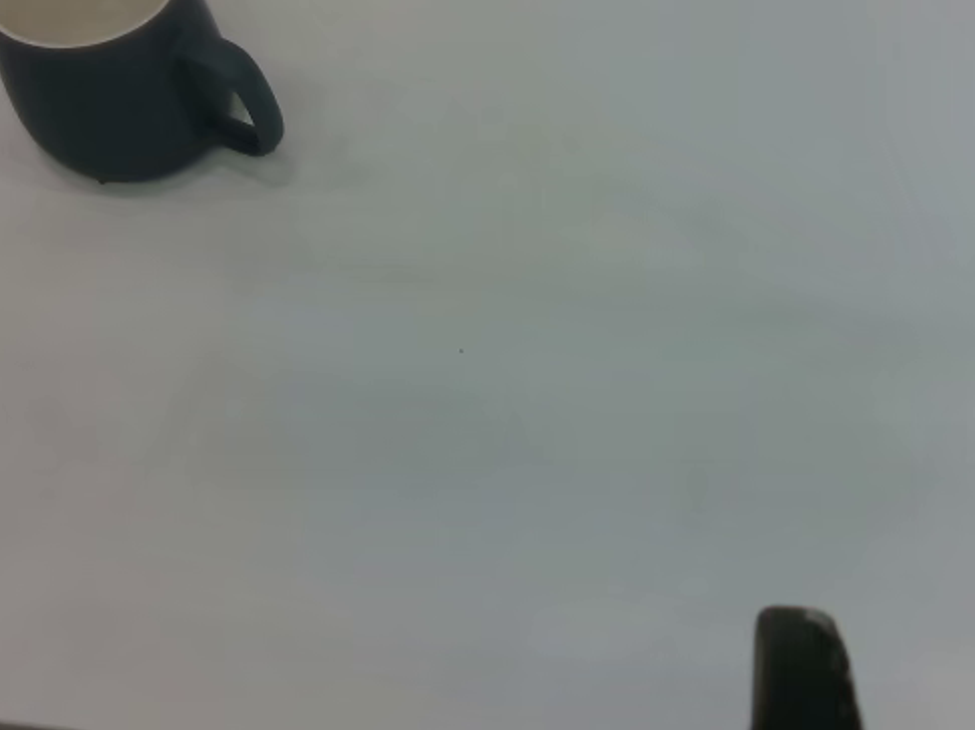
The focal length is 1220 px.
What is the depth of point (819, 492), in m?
0.504
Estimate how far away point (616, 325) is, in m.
0.539
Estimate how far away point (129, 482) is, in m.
0.494
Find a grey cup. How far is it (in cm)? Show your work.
Location: (99, 71)
Endpoints: (24, 127), (204, 3)
Size in the image = √((204 − 24)² + (127 − 3)²) = 219 px
Real size ≈ 9.6 cm
Distance = focal length × real size / size in the image = 1220 × 9.6 / 219 = 53.5 cm
